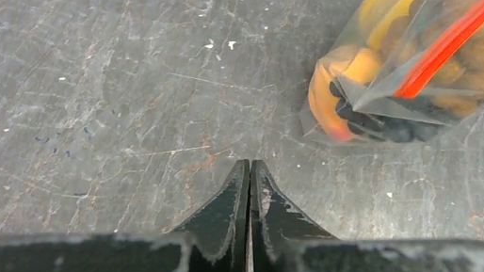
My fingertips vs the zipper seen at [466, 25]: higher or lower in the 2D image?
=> Lower
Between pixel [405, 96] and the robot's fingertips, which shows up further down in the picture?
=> The robot's fingertips
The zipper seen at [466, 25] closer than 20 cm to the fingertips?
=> Yes
